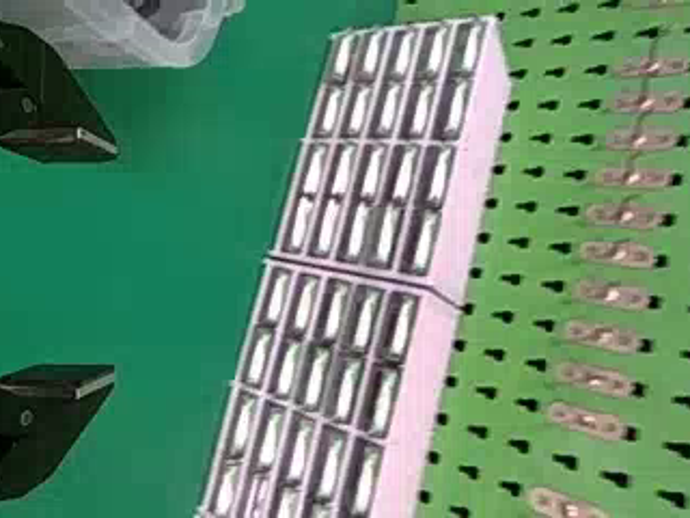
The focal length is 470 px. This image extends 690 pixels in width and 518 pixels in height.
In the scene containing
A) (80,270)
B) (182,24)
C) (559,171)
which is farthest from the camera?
(559,171)

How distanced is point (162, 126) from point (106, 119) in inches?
2.35

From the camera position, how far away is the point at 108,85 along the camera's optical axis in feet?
1.269

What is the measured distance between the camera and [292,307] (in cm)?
57.0

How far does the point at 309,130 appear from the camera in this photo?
63.6cm

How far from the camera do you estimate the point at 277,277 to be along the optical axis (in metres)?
0.591

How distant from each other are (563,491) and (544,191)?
0.365 m

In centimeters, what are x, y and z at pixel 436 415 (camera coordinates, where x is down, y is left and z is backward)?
(20.4, -11.9, -61.3)

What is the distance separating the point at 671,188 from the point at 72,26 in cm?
62.7

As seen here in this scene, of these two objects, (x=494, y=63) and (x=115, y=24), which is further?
(x=494, y=63)

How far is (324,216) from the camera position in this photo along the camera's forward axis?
587 millimetres

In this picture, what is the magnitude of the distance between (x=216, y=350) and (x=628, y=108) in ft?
1.962

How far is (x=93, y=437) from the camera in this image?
1.377 feet

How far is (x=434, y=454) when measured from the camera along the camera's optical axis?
2.010 ft

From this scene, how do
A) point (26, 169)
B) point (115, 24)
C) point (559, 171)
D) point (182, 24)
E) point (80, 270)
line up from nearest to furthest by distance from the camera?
point (115, 24) < point (182, 24) < point (26, 169) < point (80, 270) < point (559, 171)

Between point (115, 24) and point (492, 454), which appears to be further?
point (492, 454)

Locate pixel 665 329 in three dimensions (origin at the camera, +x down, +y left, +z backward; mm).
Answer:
(78, -356, -538)

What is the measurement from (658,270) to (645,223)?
5.9 centimetres

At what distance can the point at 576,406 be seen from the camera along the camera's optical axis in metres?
0.553

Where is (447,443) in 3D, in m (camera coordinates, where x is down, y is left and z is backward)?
(0.237, -0.131, -0.603)

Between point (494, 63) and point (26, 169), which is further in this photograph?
point (494, 63)

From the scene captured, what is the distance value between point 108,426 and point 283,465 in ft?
0.644

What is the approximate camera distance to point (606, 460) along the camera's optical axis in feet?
1.736
